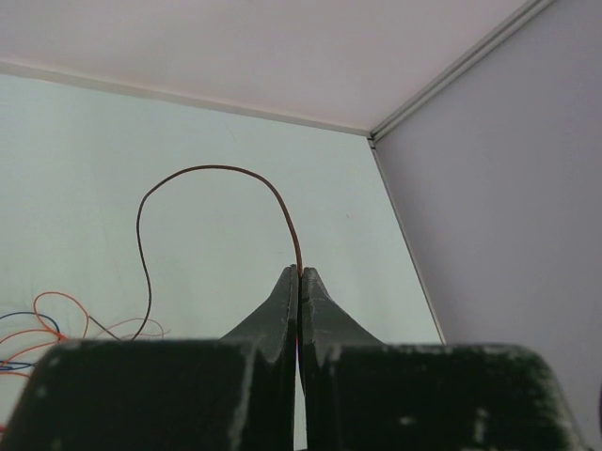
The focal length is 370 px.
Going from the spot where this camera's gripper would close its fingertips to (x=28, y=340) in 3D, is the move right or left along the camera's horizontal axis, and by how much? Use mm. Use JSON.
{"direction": "left", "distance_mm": 323}

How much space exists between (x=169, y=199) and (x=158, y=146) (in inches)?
4.06

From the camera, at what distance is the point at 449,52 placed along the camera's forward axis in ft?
2.67

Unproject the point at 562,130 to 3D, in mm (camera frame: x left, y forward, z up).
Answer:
(-508, 714, 193)

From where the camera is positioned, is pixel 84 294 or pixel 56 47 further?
pixel 56 47

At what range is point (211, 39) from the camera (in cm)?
61.1

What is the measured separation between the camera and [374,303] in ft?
2.57

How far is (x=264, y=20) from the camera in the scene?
0.60 meters

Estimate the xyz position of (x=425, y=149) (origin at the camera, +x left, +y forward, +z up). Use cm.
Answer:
(-31.5, 95.0, 20.4)

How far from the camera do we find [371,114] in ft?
3.18

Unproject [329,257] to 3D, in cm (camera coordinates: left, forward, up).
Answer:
(-5.2, 76.0, -6.1)

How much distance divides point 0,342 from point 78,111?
1.160ft

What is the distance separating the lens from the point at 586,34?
678 mm

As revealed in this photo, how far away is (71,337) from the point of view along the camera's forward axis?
453 millimetres

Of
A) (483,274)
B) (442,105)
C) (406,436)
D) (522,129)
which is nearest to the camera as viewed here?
(406,436)

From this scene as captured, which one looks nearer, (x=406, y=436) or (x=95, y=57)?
(x=406, y=436)

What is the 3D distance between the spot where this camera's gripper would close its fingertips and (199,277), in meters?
0.47

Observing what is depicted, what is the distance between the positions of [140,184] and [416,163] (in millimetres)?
689

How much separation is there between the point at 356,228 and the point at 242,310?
356 millimetres

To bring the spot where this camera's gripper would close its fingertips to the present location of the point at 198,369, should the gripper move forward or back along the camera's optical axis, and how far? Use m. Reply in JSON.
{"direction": "back", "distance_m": 0.117}

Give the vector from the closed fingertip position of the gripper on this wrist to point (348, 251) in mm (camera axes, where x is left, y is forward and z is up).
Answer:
(-98, 650, -32)

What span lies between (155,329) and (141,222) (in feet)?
0.54

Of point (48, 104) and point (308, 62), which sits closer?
point (48, 104)

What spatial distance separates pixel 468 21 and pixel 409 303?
2.007ft

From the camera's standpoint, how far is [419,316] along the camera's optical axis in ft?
2.79

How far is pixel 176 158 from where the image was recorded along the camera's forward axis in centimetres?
64.3

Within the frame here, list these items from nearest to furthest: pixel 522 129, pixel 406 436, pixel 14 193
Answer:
1. pixel 406 436
2. pixel 14 193
3. pixel 522 129
